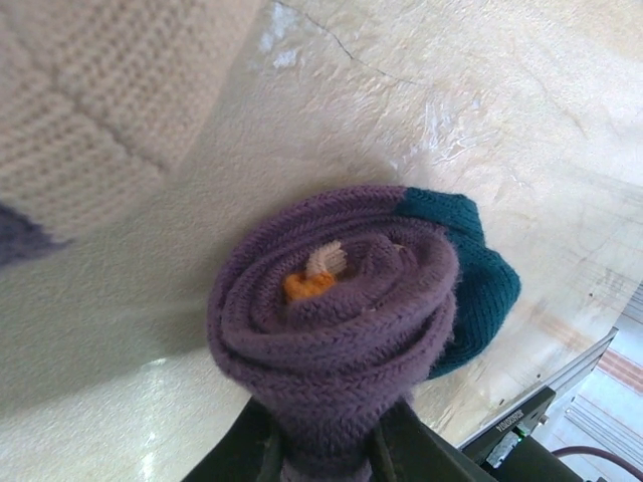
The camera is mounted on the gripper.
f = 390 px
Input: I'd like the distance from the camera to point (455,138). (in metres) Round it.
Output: 0.12 m
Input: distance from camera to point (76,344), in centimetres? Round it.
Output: 8 cm
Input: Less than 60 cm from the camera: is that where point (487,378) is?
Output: yes
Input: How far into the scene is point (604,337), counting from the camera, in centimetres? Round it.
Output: 50 cm
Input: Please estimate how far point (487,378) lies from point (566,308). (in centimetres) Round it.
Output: 10 cm
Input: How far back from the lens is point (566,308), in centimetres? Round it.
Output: 30 cm
